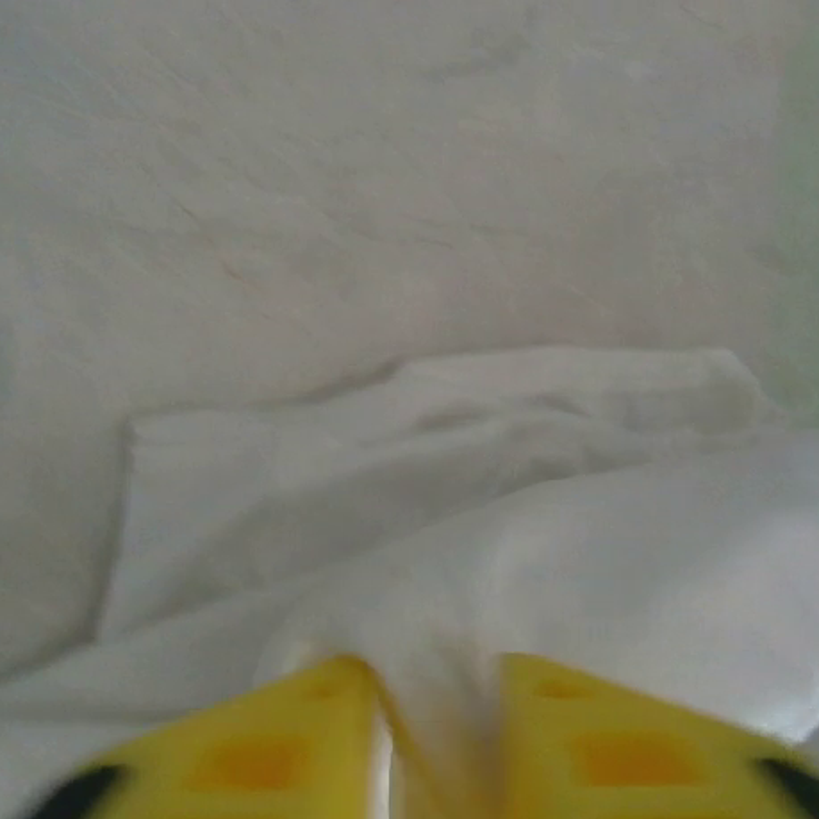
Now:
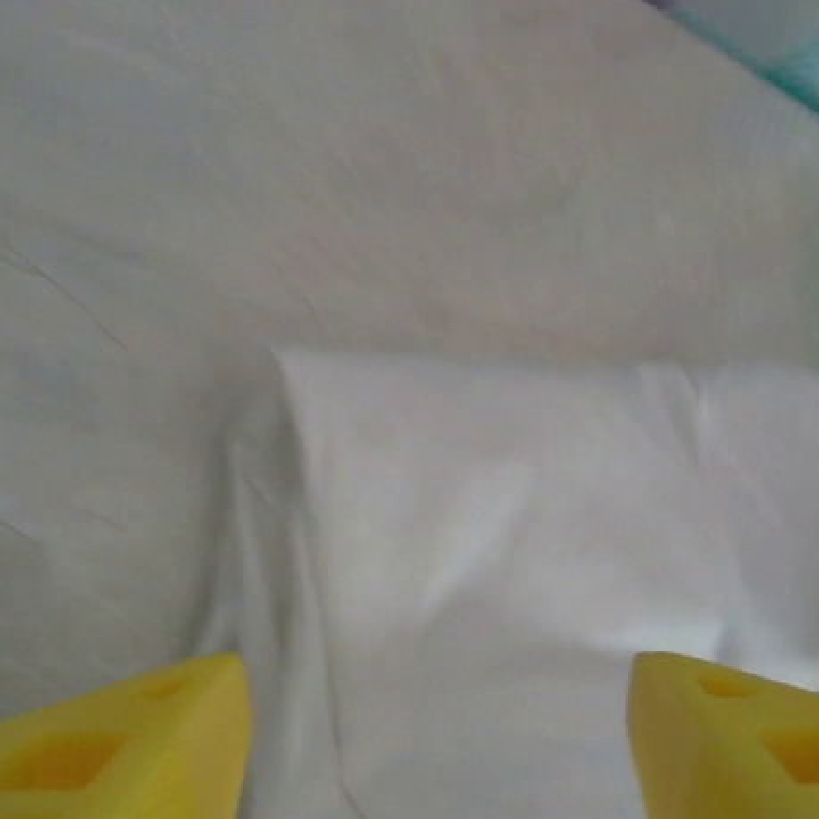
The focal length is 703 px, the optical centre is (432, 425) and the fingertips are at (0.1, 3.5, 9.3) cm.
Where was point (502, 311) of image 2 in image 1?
[433, 201]
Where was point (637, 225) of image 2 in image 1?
[600, 75]
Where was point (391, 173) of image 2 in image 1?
[298, 35]
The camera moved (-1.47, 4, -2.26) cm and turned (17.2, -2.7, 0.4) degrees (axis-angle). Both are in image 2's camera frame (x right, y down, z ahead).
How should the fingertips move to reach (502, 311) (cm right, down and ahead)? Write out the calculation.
Same point in image 1: (433, 201)
Lens distortion: small
Corrected for the turn = (433, 201) rotated by (-17.2, 2.7, -0.4) degrees = (465, 419)
Shift in y = 419 - 311 = 108 px
Pixels from centre = 419 - 425 = -6 px
Depth = (focal length * move down - pixels from centre * move ahead) / shift = (703 * 4 - (-6) * (-2.26)) / 108 = (2812 - 13.56) / 108 = 2798.44 / 108 = 25.9 cm
Right of the camera = (x - centre x) * depth / focal length = (502 - 432) * 25.9 / 703 = 2.6 cm
Down from the camera = (y - centre y) * depth / focal length = (311 - 425) * 25.9 / 703 = -4.2 cm
Offset = (right, down, depth) - fingertips = (2.6, -4.2, 25.9) - (0.1, 3.5, 9.3) = (2.5, -7.7, 16.6) cm
Would closing now pinch that exact spot? no
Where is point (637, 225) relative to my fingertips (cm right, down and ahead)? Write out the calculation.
Same point in image 1: (600, 75)
Lens distortion: small
Corrected for the turn = (600, 75) rotated by (-17.2, 2.7, -0.4) degrees = (616, 307)
Shift in y = 307 - 225 = 82 px
Pixels from centre = 307 - 425 = -118 px
Depth = (focal length * move down - pixels from centre * move ahead) / shift = (703 * 4 - (-118) * (-2.26)) / 82 = (2812 - 266.68) / 82 = 2545.32 / 82 = 31.0 cm
Right of the camera = (x - centre x) * depth / focal length = (637 - 432) * 31.0 / 703 = 9.0 cm
Down from the camera = (y - centre y) * depth / focal length = (225 - 425) * 31.0 / 703 = -8.8 cm
Offset = (right, down, depth) - fingertips = (9.0, -8.8, 31.0) - (0.1, 3.5, 9.3) = (8.9, -12.3, 21.7) cm
Would closing now pinch that exact spot? no
